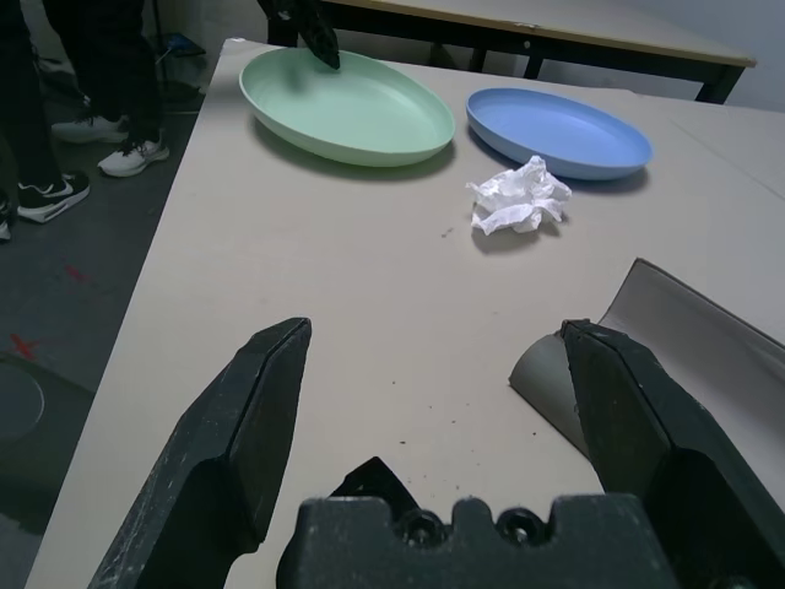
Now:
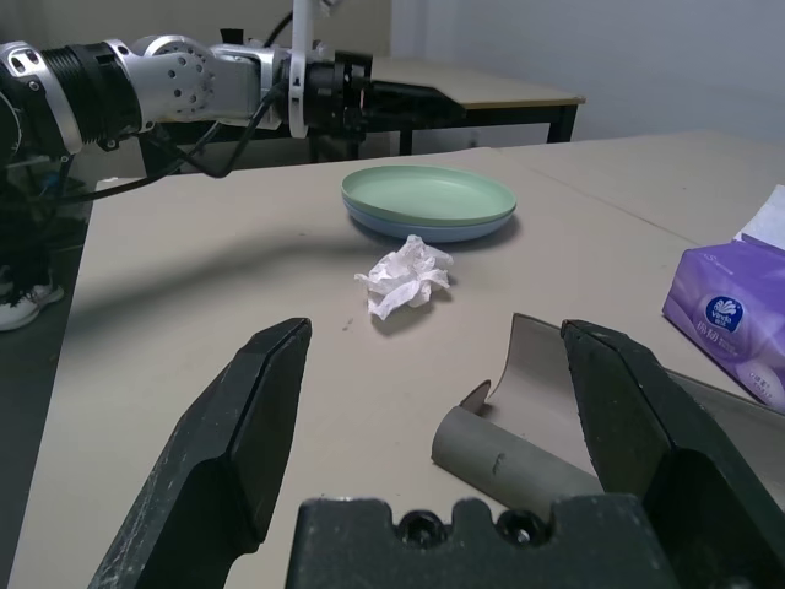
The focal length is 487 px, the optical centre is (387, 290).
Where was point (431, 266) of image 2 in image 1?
[547, 194]
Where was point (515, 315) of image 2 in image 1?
[637, 261]
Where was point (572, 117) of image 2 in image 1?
[733, 80]
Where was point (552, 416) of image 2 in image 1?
hidden
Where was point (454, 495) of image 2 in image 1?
[525, 419]
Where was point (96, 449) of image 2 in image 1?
[194, 283]
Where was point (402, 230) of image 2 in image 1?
[523, 154]
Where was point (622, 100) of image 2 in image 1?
out of view
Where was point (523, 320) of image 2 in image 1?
[644, 267]
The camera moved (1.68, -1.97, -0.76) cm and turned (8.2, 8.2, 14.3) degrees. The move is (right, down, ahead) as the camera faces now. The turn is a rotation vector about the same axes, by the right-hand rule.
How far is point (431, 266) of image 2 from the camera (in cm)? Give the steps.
Same point in image 1: (547, 194)
Lens distortion: small
Corrected for the turn = (547, 194) rotated by (-8.2, -8.2, -14.3) degrees = (452, 240)
Parallax in y = 240 - 266 = -26 px
Pixels from centre = 240 - 290 = -50 px
Depth = (focal length * move down - pixels from centre * move ahead) / parallax = (487 * (-1.97) - (-50) * (-0.76)) / (-26) = (-959.39 - 38) / (-26) = -997.39 / (-26) = 38.4 cm
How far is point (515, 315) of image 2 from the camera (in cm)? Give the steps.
Same point in image 1: (637, 261)
Lens distortion: small
Corrected for the turn = (637, 261) rotated by (-8.2, -8.2, -14.3) degrees = (548, 281)
Parallax in y = 281 - 315 = -34 px
Pixels from centre = 281 - 290 = -9 px
Depth = (focal length * move down - pixels from centre * move ahead) / parallax = (487 * (-1.97) - (-9) * (-0.76)) / (-34) = (-959.39 - 6.84) / (-34) = -966.23 / (-34) = 28.4 cm
